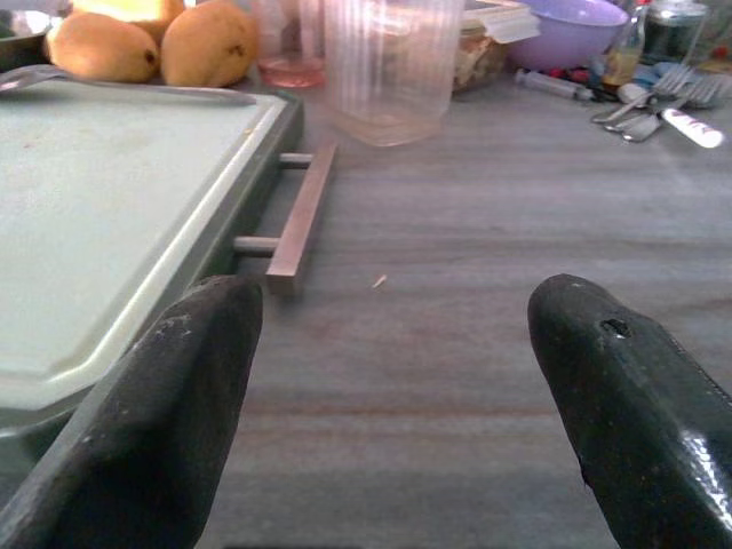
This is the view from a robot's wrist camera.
1. What's the range from the camera to the surface at (x=349, y=88)?
~31.1 centimetres
2. What's the camera-distance offset of the surface at (x=503, y=38) beyond the surface at (x=506, y=319)?
~19.2 centimetres
3. Looking at this photo, what's the depth of the surface at (x=349, y=112)?
~32.1 centimetres
4. Is the surface at (x=342, y=264) at less than 8.7 centimetres from the camera? Return a boolean.
false
5. I'm trying to figure out if the surface at (x=348, y=79) or the surface at (x=331, y=418) is closer to the camera. Which?
the surface at (x=331, y=418)
